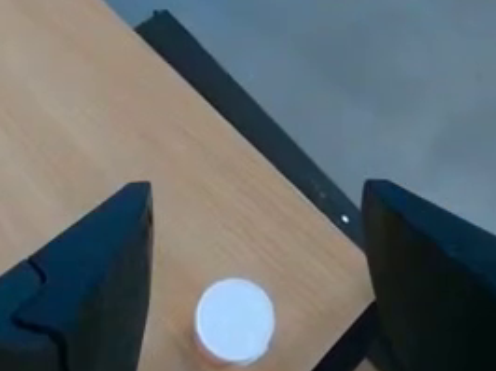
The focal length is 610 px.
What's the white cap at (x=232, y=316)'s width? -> 0.026 m.
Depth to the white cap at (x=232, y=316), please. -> 0.198 m.
